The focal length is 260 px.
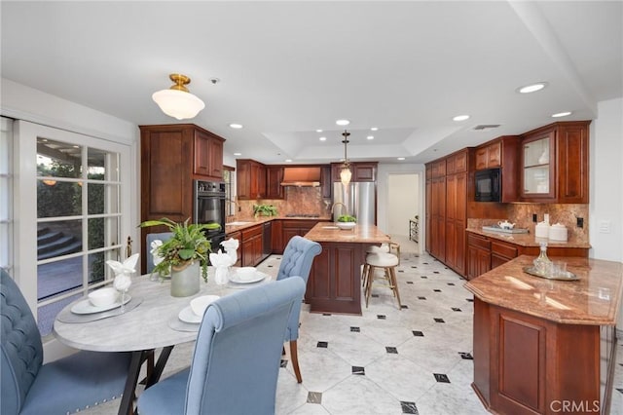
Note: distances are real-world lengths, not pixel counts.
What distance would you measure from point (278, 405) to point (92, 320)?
1273mm

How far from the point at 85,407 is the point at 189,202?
6.92 ft

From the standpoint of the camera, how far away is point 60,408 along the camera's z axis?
3.89ft

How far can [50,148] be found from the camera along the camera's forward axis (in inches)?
89.3

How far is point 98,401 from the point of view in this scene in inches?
50.6

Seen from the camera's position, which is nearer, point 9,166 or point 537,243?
point 9,166

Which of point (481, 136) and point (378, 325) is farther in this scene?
point (481, 136)

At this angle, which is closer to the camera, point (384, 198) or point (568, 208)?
point (568, 208)

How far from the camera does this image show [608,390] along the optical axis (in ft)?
6.07

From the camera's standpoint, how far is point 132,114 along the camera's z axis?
2.71 m

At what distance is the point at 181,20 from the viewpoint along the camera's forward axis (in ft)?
4.15

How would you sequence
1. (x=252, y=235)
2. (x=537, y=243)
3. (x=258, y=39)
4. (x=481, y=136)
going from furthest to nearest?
1. (x=252, y=235)
2. (x=481, y=136)
3. (x=537, y=243)
4. (x=258, y=39)

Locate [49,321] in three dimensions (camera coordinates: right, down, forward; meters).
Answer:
(-2.36, 1.03, 2.31)

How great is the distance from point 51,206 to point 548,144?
5353 millimetres

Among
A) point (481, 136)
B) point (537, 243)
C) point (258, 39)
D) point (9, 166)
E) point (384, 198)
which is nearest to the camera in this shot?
point (258, 39)

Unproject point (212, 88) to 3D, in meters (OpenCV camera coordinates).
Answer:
(-0.79, -0.95, 2.05)

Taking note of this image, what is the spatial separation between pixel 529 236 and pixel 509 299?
273cm

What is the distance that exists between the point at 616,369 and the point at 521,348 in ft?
4.82

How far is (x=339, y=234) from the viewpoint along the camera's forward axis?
353 cm

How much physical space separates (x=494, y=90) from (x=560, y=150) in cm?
170

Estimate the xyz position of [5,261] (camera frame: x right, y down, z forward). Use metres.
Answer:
(-2.41, 0.42, 2.02)

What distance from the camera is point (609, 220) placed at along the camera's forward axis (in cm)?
267

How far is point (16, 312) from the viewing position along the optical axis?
1.28 m
